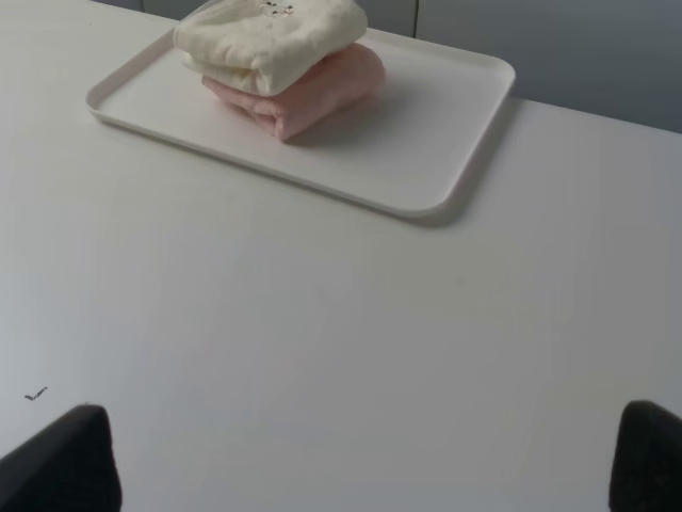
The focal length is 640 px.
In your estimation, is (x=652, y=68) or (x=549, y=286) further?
(x=652, y=68)

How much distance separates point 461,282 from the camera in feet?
1.578

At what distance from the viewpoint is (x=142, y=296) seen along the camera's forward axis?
476 millimetres

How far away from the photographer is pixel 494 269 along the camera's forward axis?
19.25 inches

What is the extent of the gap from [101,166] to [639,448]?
1.800 feet

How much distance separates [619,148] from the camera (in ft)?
1.921

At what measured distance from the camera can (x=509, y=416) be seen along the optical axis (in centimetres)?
40.7

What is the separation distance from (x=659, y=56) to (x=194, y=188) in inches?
20.14

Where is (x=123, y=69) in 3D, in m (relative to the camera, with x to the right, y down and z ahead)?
(-0.225, -0.199, 0.674)

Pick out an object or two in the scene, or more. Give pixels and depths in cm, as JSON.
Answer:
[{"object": "tray", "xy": [426, 149], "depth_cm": 59.7}, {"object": "pink towel", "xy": [321, 90], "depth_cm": 60.6}, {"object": "cream towel", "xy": [272, 36], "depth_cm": 58.5}]

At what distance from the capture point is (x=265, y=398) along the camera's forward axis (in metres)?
0.416

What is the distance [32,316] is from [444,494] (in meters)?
0.310

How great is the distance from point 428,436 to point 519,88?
53.2 centimetres

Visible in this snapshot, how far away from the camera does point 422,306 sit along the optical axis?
1.529 feet

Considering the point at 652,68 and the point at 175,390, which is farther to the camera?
the point at 652,68

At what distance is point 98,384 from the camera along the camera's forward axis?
0.426 m

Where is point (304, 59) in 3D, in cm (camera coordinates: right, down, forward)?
(-3.1, -18.1, 57.9)
